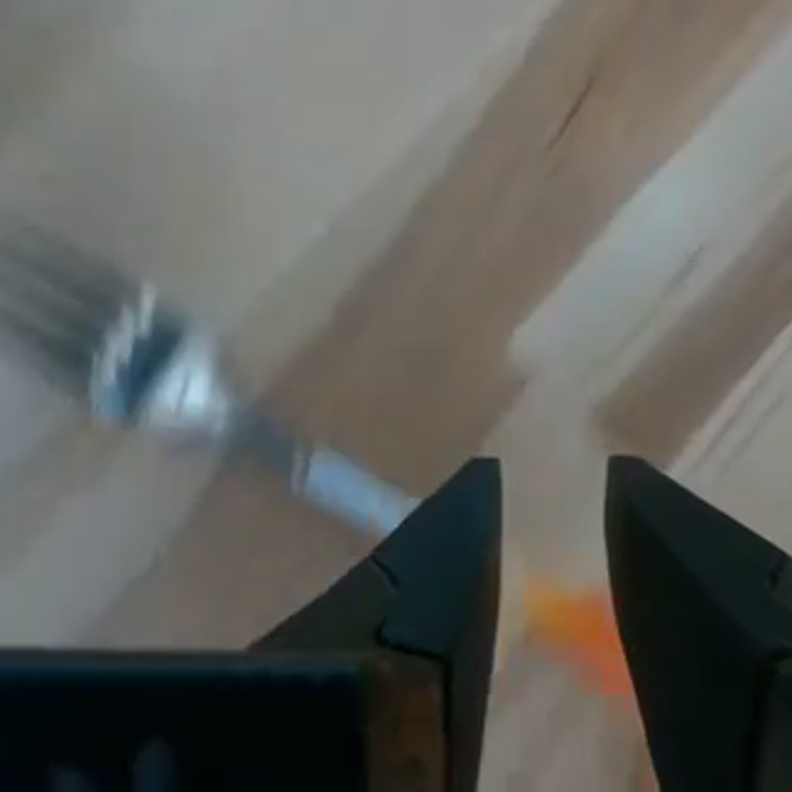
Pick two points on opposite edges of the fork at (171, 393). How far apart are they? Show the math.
Real span: about 2.3 cm
Endpoints: (146, 430), (212, 336)
Apparent span = sqrt((212 - 146)^2 + (430 - 336)^2) = 115 px
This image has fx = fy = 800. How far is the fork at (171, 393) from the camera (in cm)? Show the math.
Depth = focal length * real span / apparent span = 800 * 2.3 / 115 = 16.0 cm
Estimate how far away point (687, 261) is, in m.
0.173
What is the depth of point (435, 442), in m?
0.165
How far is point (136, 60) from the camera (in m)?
0.165
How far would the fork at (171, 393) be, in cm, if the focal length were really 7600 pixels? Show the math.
Depth = focal length * real span / apparent span = 7600 * 2.3 / 115 = 152.0 cm
